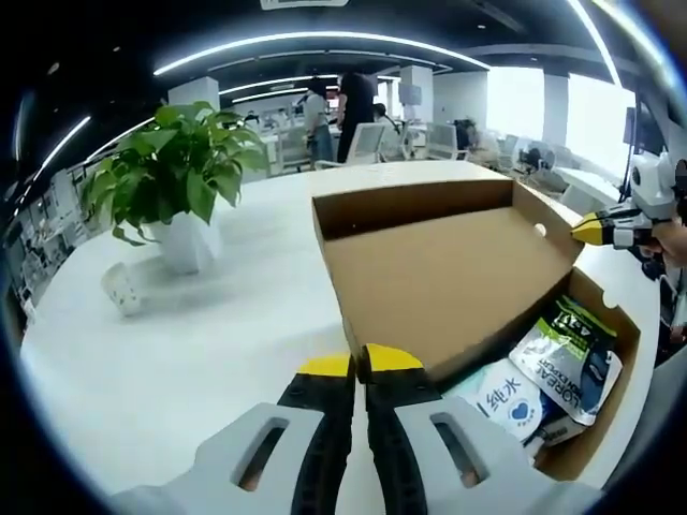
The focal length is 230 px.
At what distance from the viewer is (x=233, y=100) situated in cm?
465.7

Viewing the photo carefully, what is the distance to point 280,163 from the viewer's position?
284.0 cm

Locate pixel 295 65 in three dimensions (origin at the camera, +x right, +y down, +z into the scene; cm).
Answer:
(-144.6, -459.1, 420.6)

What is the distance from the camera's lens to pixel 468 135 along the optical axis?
2.62 meters

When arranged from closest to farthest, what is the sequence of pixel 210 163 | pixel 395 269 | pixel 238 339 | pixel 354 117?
pixel 395 269 → pixel 238 339 → pixel 210 163 → pixel 354 117

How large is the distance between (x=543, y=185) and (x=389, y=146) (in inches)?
115.74

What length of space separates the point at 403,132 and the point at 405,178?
8.337 feet

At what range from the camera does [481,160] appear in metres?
2.83

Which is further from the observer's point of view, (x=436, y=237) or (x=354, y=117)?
(x=354, y=117)

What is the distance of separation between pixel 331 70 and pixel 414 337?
6722 mm

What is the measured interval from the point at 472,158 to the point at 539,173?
64.95 inches

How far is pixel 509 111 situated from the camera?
3.37 meters

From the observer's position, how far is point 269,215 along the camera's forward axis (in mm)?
551

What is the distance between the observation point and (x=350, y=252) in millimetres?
211

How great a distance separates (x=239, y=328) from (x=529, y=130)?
17.524 ft

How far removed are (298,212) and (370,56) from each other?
5937 millimetres

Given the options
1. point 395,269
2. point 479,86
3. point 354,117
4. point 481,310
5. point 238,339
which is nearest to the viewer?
point 481,310

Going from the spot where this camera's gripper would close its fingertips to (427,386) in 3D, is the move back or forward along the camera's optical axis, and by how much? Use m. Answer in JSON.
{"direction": "back", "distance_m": 0.054}

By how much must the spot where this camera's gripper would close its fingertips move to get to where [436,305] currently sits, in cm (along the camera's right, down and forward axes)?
(6.8, -0.6, 4.3)

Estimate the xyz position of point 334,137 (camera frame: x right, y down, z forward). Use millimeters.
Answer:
(-238, -1396, 2622)

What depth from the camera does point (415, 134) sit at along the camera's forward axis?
3.44m

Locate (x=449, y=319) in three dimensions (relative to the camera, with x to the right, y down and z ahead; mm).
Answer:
(73, 54, 157)

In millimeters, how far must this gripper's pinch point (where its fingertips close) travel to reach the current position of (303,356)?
139

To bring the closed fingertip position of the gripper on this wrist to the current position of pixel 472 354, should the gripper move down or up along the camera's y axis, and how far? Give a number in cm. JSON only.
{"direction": "down", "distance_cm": 3.0}

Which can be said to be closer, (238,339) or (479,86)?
(238,339)

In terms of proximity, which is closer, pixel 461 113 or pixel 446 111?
pixel 461 113

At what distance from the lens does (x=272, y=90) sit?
192.96 inches
